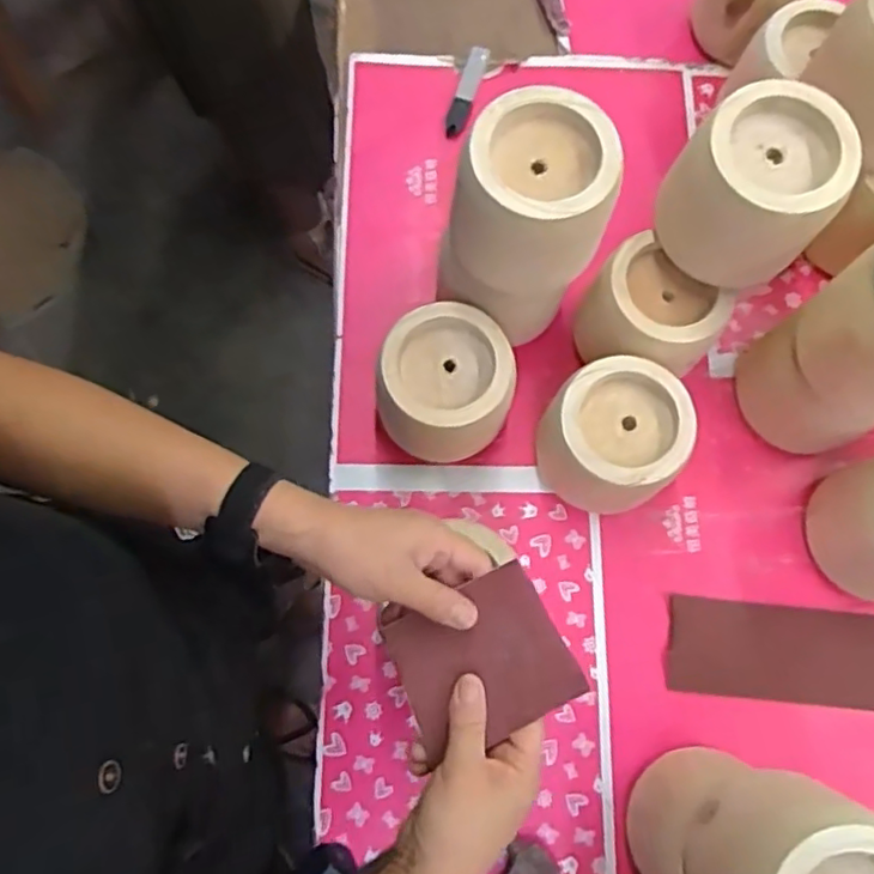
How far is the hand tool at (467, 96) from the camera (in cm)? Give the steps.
Opposite edges: (483, 47), (447, 137)
Actual size parallel to the image plane ≈ 11.8 cm
Size in pixels = √((483 - 447)² + (137 - 47)²) = 97 px
Focal length ≈ 730 px
Distance = focal length × actual size / size in pixels = 730 × 11.8 / 97 = 88.8 cm
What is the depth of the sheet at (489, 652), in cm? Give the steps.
Opposite edges: (404, 690), (558, 632)
Actual size parallel to the image plane ≈ 10.4 cm
Size in pixels = √((558 - 404)² + (690 - 632)²) = 165 px
Distance = focal length × actual size / size in pixels = 730 × 10.4 / 165 = 46.0 cm
